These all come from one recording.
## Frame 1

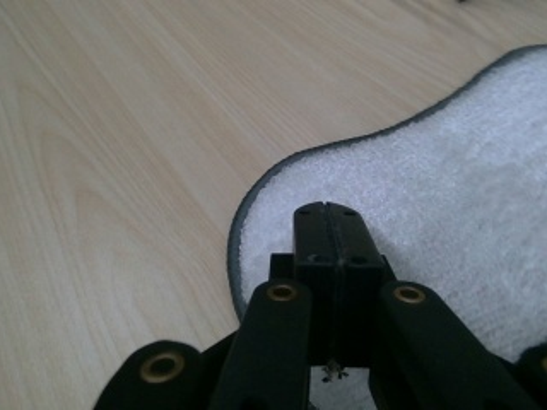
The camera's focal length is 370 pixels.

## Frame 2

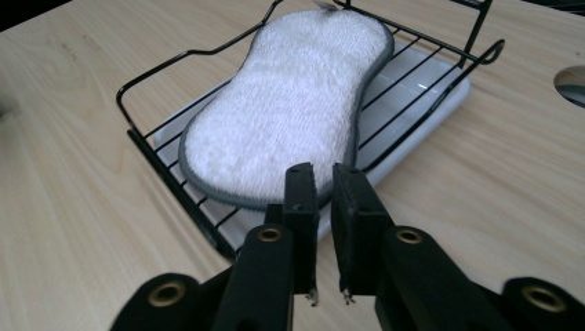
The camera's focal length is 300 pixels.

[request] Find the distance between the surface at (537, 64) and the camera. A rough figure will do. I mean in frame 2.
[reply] Around 23cm.
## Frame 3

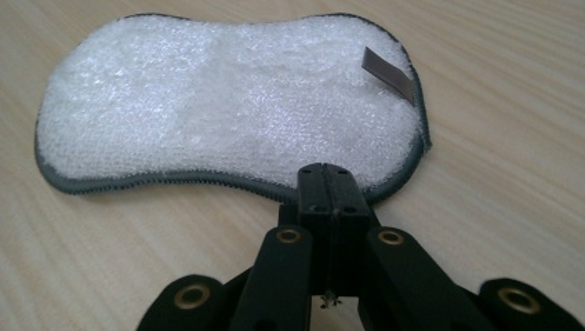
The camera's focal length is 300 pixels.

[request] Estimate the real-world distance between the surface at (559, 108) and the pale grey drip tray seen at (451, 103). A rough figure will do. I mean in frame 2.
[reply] The distance is about 8cm.
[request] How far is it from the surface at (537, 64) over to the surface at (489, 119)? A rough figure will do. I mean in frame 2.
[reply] Estimated: 7cm.
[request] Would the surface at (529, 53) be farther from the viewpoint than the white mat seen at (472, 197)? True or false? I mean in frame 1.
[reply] true
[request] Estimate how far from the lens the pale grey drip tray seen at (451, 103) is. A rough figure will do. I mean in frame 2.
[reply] 18cm or so.
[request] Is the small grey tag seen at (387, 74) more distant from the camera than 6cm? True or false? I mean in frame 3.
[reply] true
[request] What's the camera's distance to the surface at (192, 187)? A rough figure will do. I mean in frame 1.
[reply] I'd estimate 15cm.
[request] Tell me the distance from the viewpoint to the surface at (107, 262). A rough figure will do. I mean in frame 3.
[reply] Maybe 12cm.
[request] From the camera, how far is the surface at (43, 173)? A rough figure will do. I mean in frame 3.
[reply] The depth is 13cm.
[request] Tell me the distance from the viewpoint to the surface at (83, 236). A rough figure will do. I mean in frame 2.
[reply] Around 20cm.
